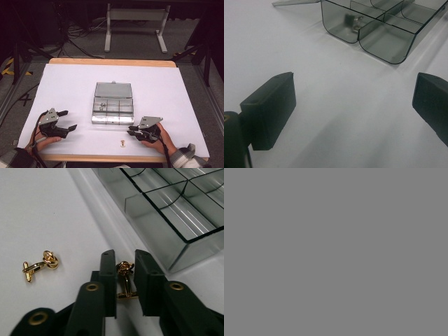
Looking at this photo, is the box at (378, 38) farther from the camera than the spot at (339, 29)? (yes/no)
no
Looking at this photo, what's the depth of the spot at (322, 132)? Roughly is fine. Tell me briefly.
5 in.
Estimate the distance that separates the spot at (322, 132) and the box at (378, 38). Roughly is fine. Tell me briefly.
Estimated: 4 in.
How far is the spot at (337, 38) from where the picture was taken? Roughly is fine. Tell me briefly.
8 in or so.
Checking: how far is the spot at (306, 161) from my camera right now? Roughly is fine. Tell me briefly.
The spot at (306, 161) sits about 4 in away.
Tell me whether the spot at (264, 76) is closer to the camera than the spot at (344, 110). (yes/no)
no
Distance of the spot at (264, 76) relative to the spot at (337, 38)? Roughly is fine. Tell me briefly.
About 4 in apart.
